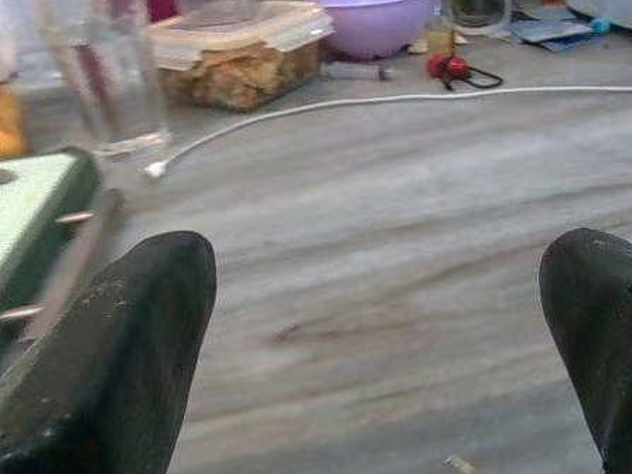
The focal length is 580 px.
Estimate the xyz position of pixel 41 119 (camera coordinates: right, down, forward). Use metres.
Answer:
(-0.245, -0.105, 0.523)

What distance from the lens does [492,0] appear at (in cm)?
59.9

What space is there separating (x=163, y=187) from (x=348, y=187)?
0.124 meters

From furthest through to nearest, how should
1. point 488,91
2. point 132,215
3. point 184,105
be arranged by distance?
point 184,105 → point 488,91 → point 132,215

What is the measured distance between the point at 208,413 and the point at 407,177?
19.2 centimetres

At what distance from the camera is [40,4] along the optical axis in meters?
0.366

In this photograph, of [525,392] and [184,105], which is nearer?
[525,392]

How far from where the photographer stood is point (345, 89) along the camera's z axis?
0.499 m

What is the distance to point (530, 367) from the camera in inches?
8.35

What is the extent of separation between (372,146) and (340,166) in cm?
3.5

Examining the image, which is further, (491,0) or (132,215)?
(491,0)

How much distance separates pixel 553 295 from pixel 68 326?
0.075m

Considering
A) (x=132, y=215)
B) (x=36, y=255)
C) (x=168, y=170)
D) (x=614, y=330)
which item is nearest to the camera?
(x=614, y=330)

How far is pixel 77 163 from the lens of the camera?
0.384 metres

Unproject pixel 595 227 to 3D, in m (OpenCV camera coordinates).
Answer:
(0.139, -0.005, 0.280)

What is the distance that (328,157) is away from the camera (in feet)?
1.270

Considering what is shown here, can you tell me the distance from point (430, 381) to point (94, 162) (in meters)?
0.287

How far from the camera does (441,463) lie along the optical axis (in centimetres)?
18.5

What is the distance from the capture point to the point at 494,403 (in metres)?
0.201

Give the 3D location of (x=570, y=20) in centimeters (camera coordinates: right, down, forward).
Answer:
(26.5, -22.6, 58.4)

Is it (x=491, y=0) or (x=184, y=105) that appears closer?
(x=184, y=105)

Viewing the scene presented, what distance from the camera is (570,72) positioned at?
0.468m

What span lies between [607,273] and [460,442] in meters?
0.127
